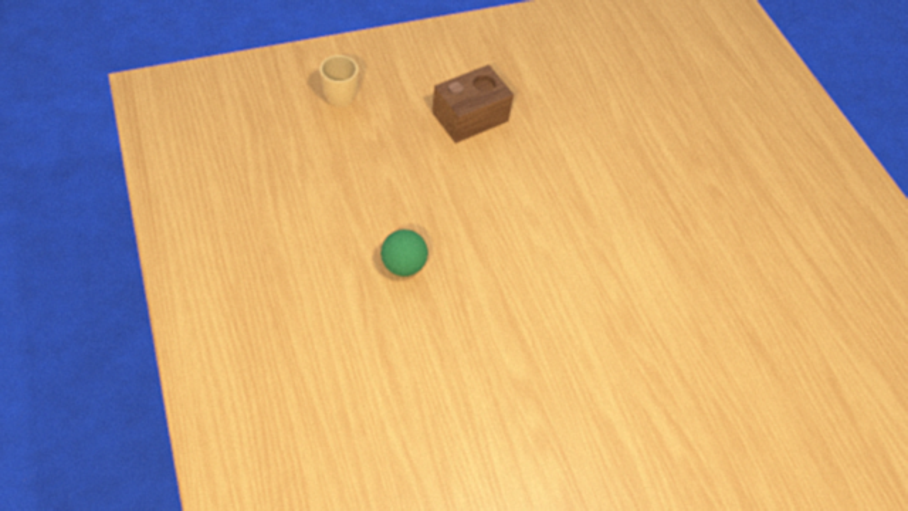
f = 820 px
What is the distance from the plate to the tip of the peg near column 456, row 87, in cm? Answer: 0.6 cm
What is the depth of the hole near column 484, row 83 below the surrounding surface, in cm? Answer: 1.0 cm
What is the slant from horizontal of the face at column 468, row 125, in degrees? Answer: 90°
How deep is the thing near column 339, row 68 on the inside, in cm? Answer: 5.2 cm
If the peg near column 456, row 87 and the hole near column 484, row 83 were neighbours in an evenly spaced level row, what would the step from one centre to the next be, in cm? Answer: 4.2 cm
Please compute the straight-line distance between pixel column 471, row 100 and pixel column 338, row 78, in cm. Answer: 19.3 cm
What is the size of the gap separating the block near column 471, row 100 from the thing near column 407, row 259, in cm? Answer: 17.7 cm
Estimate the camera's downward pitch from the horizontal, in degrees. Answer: 57°
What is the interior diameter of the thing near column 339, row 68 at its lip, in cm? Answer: 4.5 cm
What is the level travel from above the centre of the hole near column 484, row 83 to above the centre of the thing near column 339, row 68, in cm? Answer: 19.4 cm
